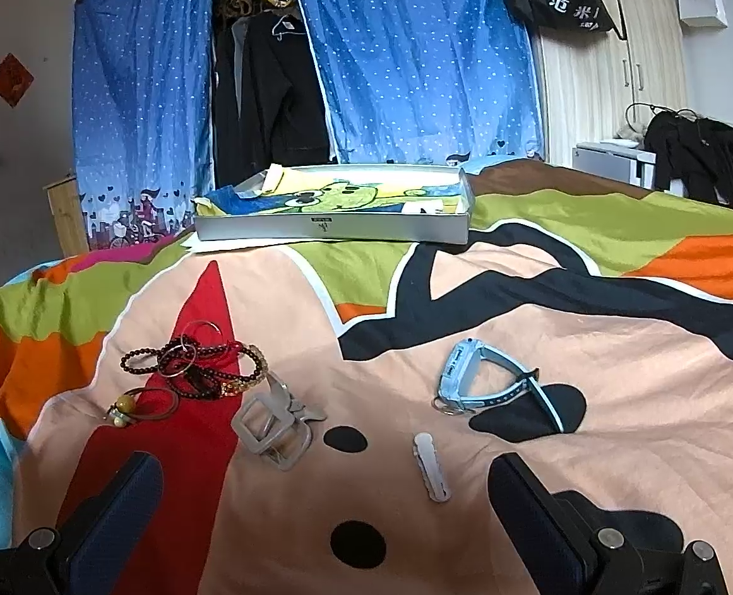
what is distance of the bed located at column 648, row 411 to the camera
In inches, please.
about 9.1 inches
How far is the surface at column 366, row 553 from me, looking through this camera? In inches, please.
about 6.6 inches
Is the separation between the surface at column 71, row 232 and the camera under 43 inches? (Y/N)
N
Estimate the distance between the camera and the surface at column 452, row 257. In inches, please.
about 15.9 inches
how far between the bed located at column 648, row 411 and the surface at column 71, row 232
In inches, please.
about 79.6 inches
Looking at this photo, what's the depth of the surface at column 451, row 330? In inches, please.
about 14.0 inches
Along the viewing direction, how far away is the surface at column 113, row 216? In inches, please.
about 48.4 inches
